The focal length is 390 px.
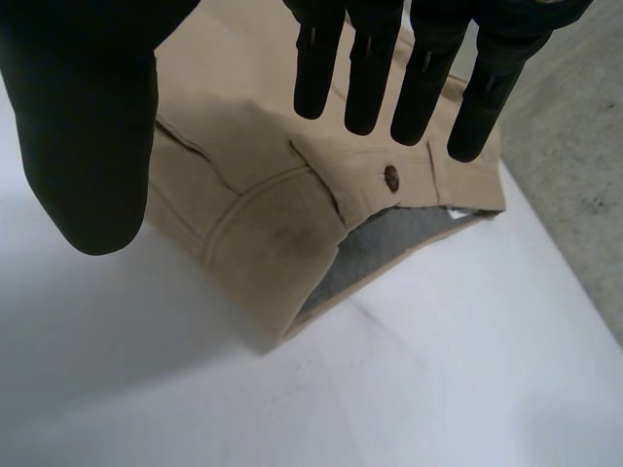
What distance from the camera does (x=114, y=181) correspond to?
0.071m

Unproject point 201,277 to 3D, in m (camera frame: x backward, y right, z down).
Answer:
(-0.150, -0.042, 0.019)

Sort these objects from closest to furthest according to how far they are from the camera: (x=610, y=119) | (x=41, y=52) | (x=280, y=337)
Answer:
(x=41, y=52) → (x=280, y=337) → (x=610, y=119)

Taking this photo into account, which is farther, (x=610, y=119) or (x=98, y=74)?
(x=610, y=119)

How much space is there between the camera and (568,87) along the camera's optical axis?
529 millimetres

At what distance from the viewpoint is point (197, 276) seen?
0.491ft

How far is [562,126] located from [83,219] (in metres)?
0.630

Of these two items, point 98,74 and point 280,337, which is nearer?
point 98,74

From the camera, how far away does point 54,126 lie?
0.200ft

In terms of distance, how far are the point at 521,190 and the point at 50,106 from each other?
0.636m

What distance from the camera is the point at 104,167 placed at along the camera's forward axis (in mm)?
68

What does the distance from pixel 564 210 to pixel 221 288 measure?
1.835 ft

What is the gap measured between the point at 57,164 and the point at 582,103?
637 millimetres

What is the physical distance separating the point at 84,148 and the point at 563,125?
2.073 feet

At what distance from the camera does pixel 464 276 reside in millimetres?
284

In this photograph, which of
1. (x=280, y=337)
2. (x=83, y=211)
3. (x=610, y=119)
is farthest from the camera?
(x=610, y=119)

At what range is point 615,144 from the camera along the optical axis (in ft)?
1.622

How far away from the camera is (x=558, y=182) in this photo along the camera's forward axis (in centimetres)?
54.5

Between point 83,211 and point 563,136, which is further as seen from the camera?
point 563,136

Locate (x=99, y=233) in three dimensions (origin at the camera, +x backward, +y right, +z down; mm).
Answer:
(-79, -43, 1)

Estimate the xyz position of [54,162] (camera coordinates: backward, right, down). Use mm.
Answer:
(-66, -44, -12)

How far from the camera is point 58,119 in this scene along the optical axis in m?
0.060

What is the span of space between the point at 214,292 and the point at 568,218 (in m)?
0.561
